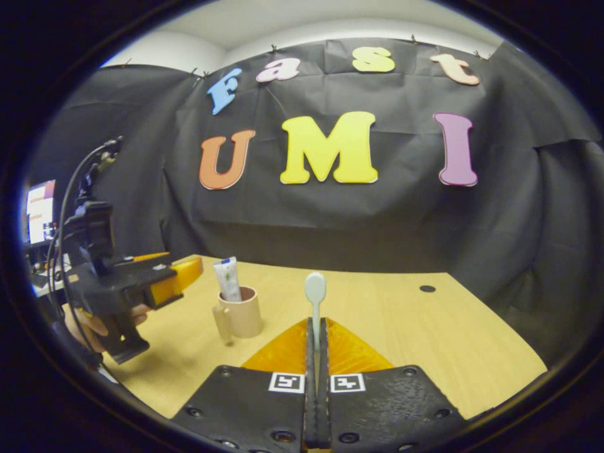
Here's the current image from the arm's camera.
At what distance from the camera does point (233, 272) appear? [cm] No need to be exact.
35 cm.
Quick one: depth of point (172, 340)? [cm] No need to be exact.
30 cm.
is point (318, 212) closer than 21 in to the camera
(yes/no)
No.
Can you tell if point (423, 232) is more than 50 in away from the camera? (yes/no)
No.
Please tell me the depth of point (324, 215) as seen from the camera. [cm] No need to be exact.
71 cm.
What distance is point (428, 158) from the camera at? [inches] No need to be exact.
22 in.
